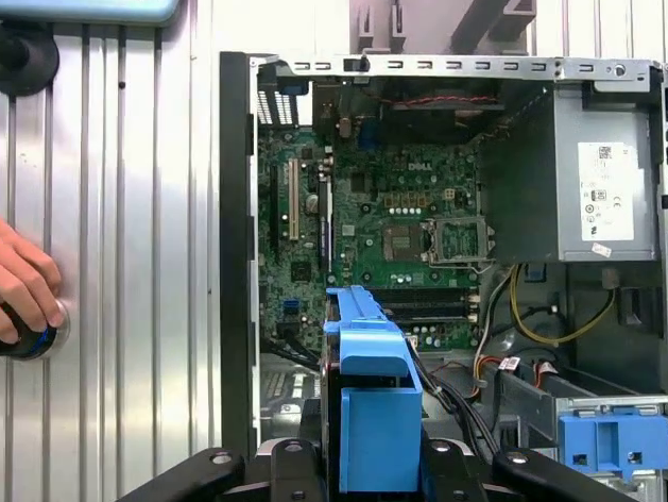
checking depth order, the surface at 536,128 or the surface at 476,51 nearer the camera? Answer: surface at 536,128
Does the surface at 603,213 or the surface at 161,187 sit farther from the camera? Answer: surface at 161,187
Give me the range from the camera to the round blue-topped button at pixel 37,339. Measure in centimeters. No need to be exact. Number only. Answer: 43
Give the 3D distance separating the surface at 161,187 and the round blue-topped button at pixel 37,339. Measure in centimeters. No need to be exact. Number only. Answer: 20
Depth estimate for the surface at 14,245, please. Measure in centimeters. No need to be exact. Number only. Answer: 43
From the camera, how far is the surface at 554,281? Measure in centimeters. No need to be exact. Number only. Answer: 48
Camera-to-surface at 230,201 range? Measure in centimeters. No need to be exact. Number only. Answer: 30
Report the point-to-point distance between the surface at 603,213 and the surface at 476,51. Measure in centimeters. No need to be exact. Number only. Answer: 27
